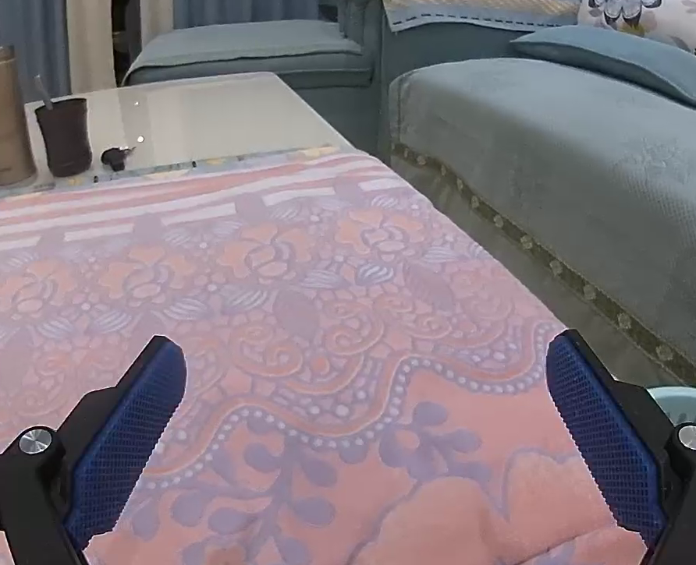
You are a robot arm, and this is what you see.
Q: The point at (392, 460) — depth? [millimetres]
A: 228 mm
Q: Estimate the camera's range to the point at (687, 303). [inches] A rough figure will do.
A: 20 in
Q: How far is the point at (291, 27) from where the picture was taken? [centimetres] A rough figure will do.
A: 169 cm
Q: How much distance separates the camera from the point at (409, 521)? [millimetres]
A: 199 mm
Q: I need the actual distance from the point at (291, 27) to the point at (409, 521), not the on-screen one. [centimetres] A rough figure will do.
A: 187 cm
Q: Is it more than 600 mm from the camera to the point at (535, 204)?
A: yes
